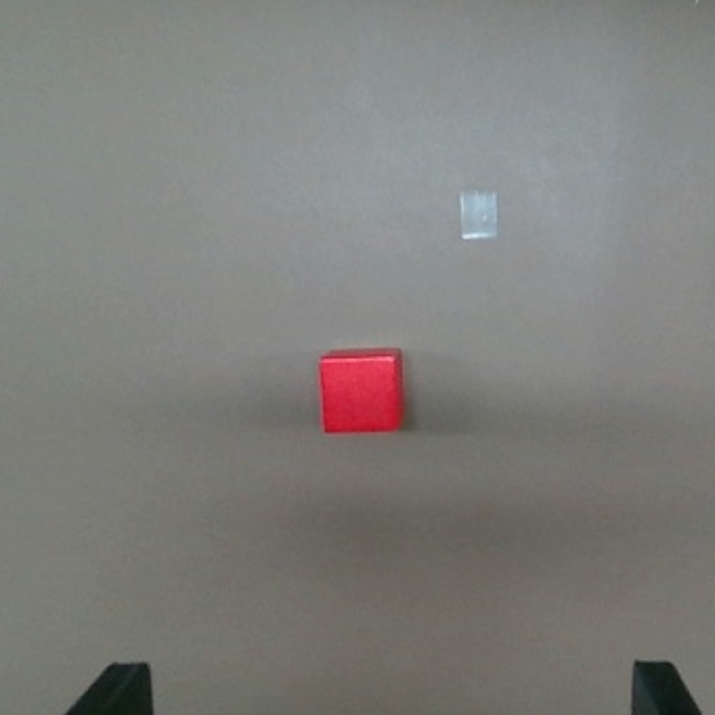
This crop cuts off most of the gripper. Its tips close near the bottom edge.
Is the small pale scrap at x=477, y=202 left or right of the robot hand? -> Right
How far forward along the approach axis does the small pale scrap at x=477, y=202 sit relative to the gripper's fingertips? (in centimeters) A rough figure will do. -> 40 cm
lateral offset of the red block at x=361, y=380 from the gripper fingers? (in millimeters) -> Left by 44 mm
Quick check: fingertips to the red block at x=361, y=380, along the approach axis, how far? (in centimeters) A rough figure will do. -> 36 cm
